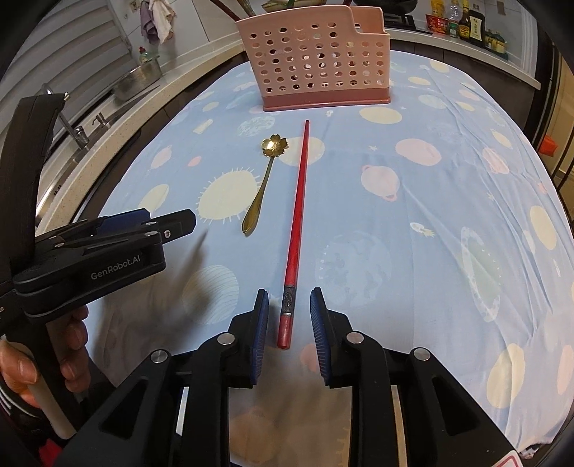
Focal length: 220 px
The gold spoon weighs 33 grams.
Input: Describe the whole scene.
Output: A black gripper reaches over a table covered with a pale blue cloth printed with light dots. A red stick and a small gold spoon lie on the cloth, with a pink perforated basket behind them. A sink and a counter with bottles can be seen in the background, and a person's hand is at the left edge.
Input: Please tell me the depth of the pink perforated utensil holder at (319, 64) as seen from the camera. (in m) Number only.
Output: 0.212
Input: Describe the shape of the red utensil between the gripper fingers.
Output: It is a long, thin, straight stick that tapers toward its far end.
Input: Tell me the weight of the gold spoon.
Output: The gold spoon weighs 33 grams.
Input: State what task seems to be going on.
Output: The gripper seems to be about to pick up the red chopstick, perhaps to put it in the pink basket.
